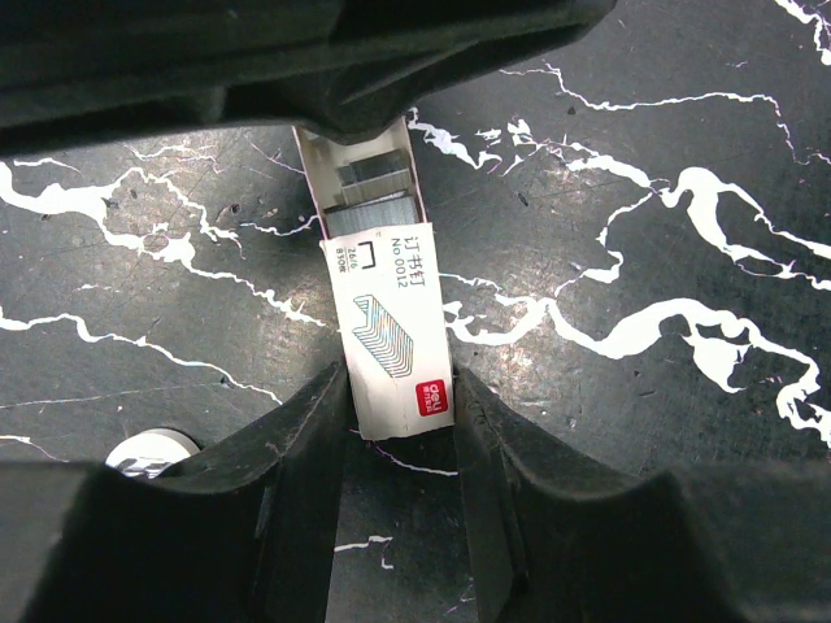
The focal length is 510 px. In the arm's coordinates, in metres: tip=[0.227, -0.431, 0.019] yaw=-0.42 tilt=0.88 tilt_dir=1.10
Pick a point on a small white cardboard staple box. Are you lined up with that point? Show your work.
Small white cardboard staple box: at (382, 266)
Going straight down, the gripper lands at: (399, 379)
Error right in the image: about -0.006 m
Error up in the image: about 0.030 m
Image right, in the arm's axes = (cos(yaw), sin(yaw)) = (cos(-0.42), sin(-0.42)) = (0.913, -0.408)
Image up, in the arm's axes = (-sin(yaw), cos(yaw)) = (0.408, 0.913)
Move = error right * image right + error up * image up = -0.006 * (0.913, -0.408) + 0.030 * (0.408, 0.913) = (0.007, 0.030) m
Goal = tip + move = (0.227, -0.431) + (0.007, 0.030) = (0.234, -0.401) m
Length of the move = sqrt(0.007^2 + 0.030^2) = 0.031 m
Lined up (within 0.02 m)? 0.031 >= 0.02, so no
